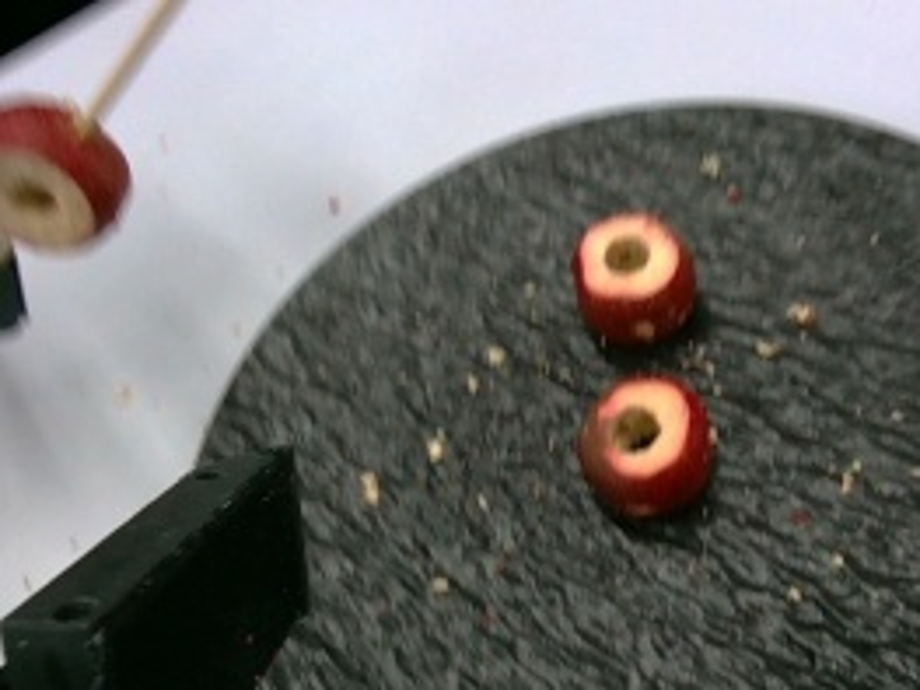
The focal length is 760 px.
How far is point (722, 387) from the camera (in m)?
0.179
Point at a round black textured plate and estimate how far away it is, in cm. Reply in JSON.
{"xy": [725, 674], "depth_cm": 14.4}
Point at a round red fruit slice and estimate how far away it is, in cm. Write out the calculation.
Position in the image: (631, 257)
Endpoints: (633, 215), (633, 341)
Apparent size = 341 - 215 = 126 px
Physical size ≈ 3.1 cm
Depth = focal length · physical size / apparent size = 760 · 3.1 / 126 = 18.7 cm
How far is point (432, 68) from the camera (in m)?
0.297
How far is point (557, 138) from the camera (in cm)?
22.0
